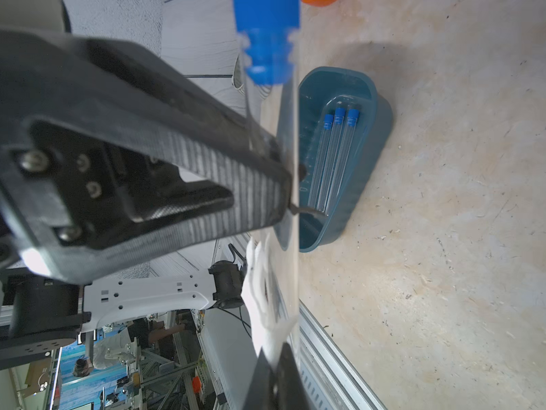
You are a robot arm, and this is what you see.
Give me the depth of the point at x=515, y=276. 20.9 centimeters
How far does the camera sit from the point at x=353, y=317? 34.7 centimeters
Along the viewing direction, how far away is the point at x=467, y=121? 24.6 centimeters
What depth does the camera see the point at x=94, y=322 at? 30.7 centimeters
